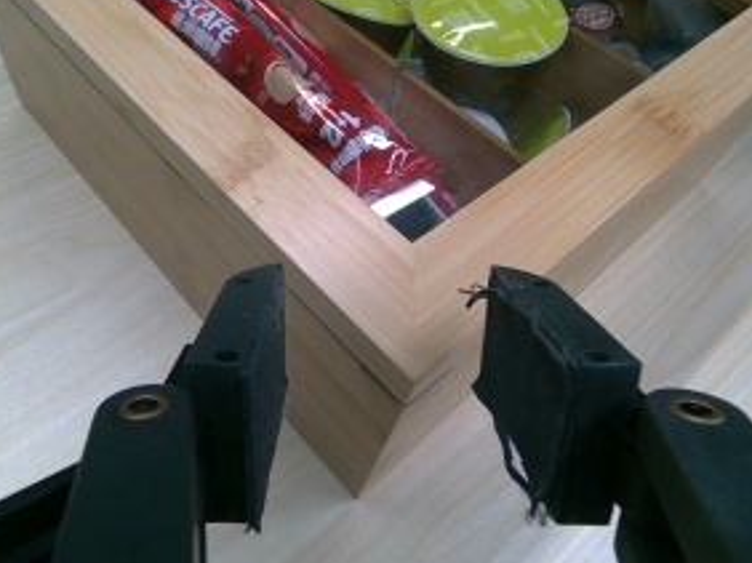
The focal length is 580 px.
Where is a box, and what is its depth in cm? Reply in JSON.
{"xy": [222, 198], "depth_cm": 13.5}
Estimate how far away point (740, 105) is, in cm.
16.9
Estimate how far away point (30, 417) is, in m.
0.18
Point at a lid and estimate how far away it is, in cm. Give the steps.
Position in the image: (489, 14)
Edges: (414, 16), (566, 16)
Size in pixels = 566 - 414 = 152 px
Actual size ≈ 5.3 cm
Depth = focal length · actual size / size in pixels = 580 · 5.3 / 152 = 20.2 cm
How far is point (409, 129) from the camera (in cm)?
18.4
